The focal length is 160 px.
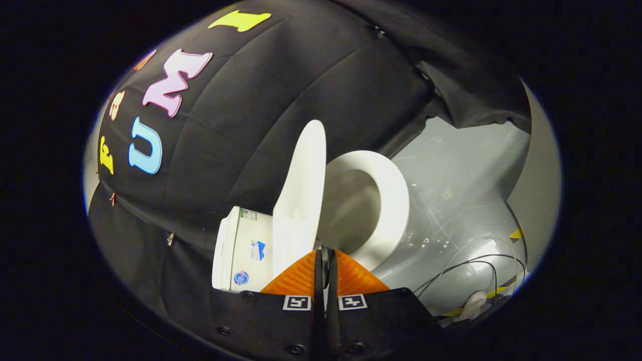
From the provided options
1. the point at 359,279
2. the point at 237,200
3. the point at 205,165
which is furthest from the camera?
the point at 237,200

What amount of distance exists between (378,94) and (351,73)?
185mm

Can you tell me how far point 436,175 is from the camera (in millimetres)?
689

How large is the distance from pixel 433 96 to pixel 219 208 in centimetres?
157.6

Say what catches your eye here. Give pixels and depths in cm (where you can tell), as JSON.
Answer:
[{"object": "tank", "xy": [243, 250]}, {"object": "glossy grey floor", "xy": [462, 195], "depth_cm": 52.5}, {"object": "bowl", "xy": [351, 210]}, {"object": "seat ring", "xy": [388, 200]}]

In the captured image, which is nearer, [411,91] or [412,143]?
[411,91]

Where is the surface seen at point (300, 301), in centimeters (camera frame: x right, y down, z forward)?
(-1.3, 7.3, 6.3)

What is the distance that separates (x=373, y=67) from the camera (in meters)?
0.524

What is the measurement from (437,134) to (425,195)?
0.474m

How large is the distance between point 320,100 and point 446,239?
0.855 meters

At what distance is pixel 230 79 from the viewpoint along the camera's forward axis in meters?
0.398

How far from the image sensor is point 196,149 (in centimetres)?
55.1

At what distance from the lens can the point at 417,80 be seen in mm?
608

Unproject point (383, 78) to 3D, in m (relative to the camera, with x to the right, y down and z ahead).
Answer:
(0.277, -0.576, 0.575)

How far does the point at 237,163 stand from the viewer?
2.216 feet

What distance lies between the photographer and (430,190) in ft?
2.219

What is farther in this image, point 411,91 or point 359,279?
point 411,91

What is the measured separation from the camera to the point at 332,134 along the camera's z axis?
2.394ft
